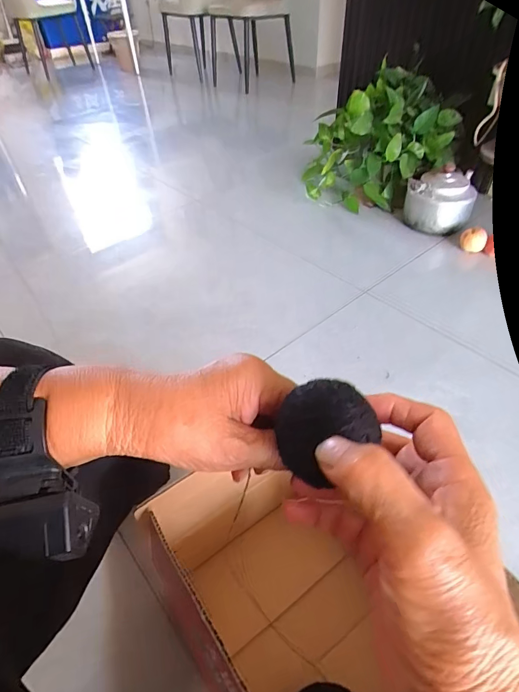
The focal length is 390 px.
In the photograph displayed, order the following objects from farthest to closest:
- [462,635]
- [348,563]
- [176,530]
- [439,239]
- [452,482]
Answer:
1. [439,239]
2. [348,563]
3. [176,530]
4. [452,482]
5. [462,635]

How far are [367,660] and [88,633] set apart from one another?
1.273ft

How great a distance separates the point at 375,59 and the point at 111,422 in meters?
1.926

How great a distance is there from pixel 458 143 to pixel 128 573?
162.3 centimetres

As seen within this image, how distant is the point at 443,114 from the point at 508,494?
1.145 meters

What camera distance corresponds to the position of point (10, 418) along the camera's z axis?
0.209 meters

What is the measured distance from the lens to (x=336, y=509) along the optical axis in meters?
0.224

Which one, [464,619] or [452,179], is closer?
[464,619]

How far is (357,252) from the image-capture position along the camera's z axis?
1.381 m

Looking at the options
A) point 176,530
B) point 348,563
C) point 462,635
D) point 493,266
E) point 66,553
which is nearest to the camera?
point 462,635

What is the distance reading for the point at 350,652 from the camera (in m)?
0.507

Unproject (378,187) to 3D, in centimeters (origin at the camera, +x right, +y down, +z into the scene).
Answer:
(40.6, -54.0, 132.6)

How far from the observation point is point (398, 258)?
1.329 metres

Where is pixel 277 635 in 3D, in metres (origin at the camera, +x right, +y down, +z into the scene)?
(0.024, 0.389, 0.522)

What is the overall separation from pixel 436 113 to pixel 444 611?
4.773ft

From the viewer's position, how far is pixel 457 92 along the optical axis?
4.521 feet

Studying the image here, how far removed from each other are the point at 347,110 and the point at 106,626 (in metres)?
1.581

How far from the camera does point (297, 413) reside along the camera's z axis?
0.194 m

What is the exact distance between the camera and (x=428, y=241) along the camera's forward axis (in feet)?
4.192

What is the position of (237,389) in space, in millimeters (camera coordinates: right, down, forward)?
(-13, 25, 219)

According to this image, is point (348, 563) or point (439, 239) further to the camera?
point (439, 239)

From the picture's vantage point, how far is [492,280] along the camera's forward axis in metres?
1.051

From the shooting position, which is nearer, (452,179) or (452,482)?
(452,482)
